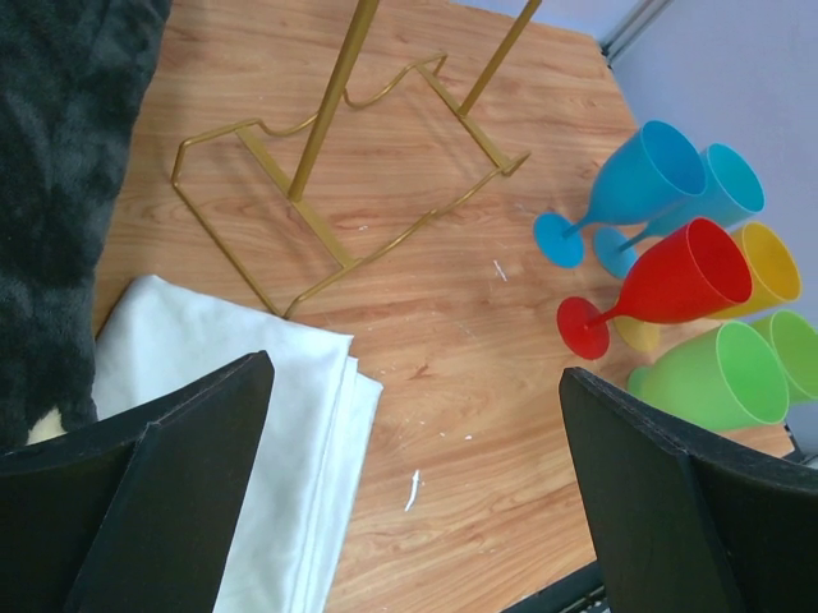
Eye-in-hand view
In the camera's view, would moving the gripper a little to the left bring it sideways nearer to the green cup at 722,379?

no

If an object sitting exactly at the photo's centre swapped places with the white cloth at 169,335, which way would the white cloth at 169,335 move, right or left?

right

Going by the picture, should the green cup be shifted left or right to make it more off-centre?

right

